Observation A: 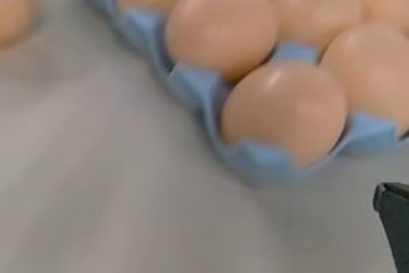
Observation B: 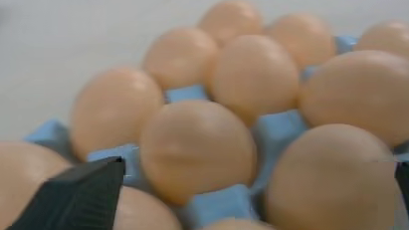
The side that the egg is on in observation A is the right.
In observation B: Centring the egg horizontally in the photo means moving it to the right.
